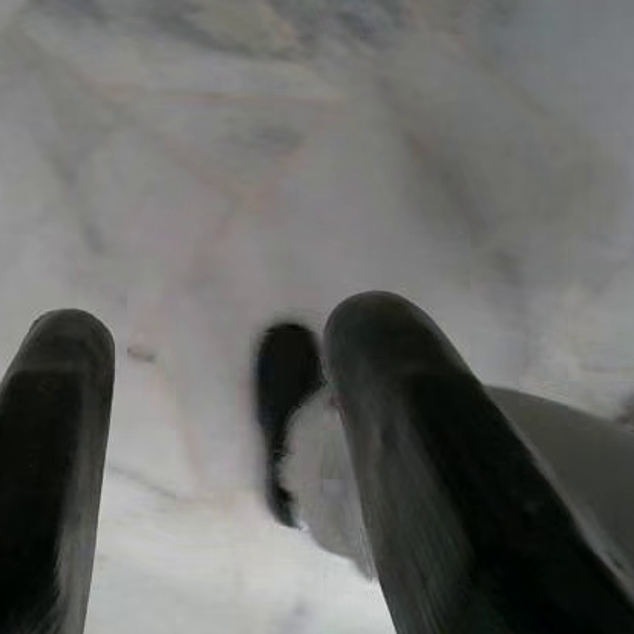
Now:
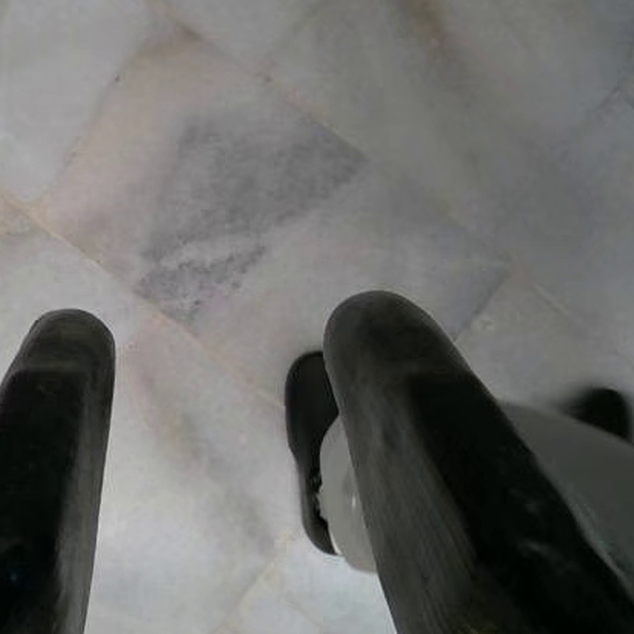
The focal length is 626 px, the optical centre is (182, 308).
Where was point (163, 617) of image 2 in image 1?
out of view
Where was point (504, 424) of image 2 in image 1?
on the gripper
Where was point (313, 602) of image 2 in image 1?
out of view
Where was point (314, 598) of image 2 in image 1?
out of view
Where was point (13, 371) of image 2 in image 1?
on the gripper
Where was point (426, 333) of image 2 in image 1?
on the gripper
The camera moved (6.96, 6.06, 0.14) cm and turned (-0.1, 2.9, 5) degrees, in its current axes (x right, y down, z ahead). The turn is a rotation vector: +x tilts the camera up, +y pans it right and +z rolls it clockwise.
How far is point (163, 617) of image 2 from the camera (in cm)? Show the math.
Match in image 1: out of view, so can't triangulate
Depth ≈ 62.3 cm
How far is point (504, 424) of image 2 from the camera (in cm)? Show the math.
Match in image 1: it moves with the camera, so can't triangulate
Depth ≈ 7.3 cm
